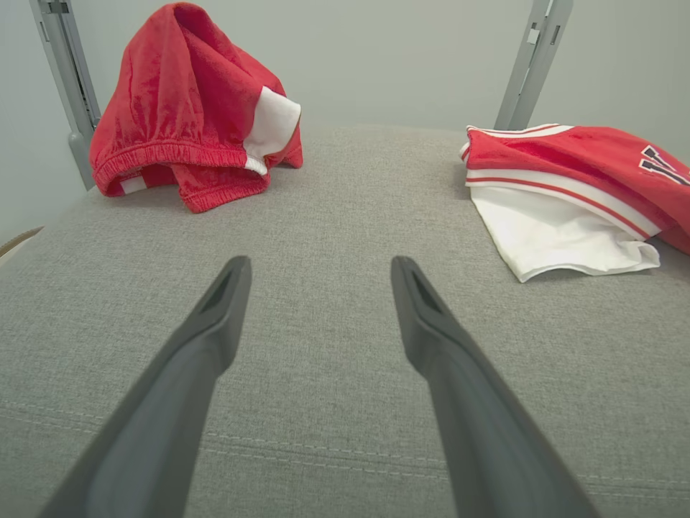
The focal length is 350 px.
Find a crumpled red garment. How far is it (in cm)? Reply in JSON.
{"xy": [187, 108], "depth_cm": 26.8}
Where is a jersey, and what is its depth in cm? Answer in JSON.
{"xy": [569, 165], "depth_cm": 28.9}
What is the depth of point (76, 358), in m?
0.210
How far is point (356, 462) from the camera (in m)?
0.188
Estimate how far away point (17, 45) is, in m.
0.601
